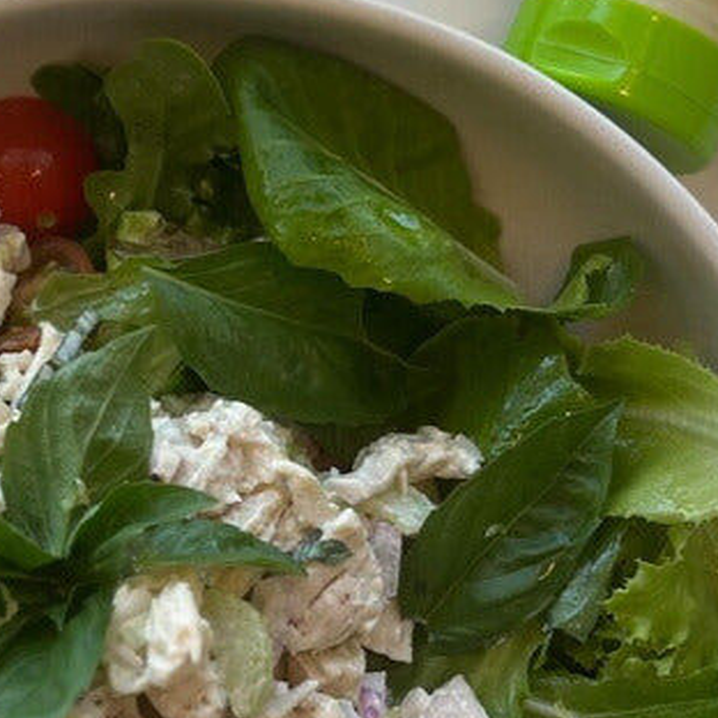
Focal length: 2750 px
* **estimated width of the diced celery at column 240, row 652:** 9mm.
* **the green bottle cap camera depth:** 448mm.
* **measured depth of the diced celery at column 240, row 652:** 407mm.
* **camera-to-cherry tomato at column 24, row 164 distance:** 446mm.
